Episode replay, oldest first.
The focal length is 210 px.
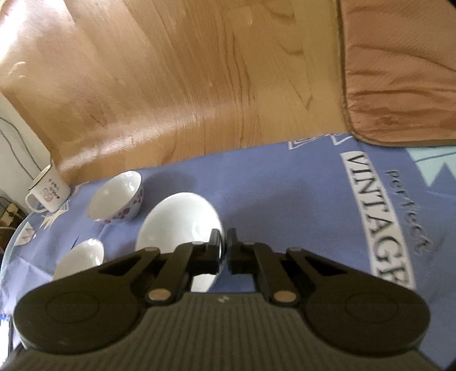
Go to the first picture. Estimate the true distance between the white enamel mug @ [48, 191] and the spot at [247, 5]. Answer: Roughly 505 mm
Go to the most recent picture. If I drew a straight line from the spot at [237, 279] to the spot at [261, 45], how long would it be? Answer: Roughly 279 mm
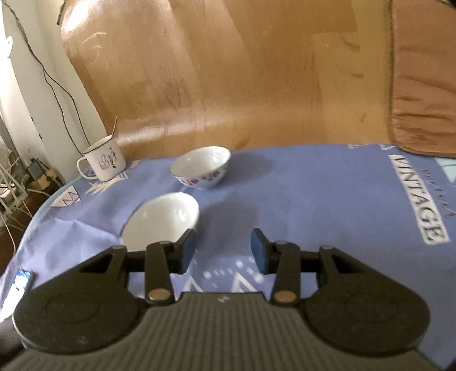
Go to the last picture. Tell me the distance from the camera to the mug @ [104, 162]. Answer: Roughly 426 mm
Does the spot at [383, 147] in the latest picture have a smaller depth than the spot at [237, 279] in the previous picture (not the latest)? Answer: No
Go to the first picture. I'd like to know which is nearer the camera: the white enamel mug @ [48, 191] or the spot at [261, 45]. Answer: The spot at [261, 45]
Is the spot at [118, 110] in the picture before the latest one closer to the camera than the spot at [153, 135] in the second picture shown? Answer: Yes
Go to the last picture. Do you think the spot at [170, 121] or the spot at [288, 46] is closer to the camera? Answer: The spot at [288, 46]
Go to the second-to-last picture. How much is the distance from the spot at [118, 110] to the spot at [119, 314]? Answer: Roughly 388 mm
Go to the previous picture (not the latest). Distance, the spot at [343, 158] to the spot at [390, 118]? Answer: Roughly 116 mm
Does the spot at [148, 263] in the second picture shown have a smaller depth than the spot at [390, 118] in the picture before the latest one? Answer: Yes
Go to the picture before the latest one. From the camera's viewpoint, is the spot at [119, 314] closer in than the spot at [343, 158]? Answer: Yes
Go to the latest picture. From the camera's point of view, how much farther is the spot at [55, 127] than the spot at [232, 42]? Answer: Roughly 196 mm
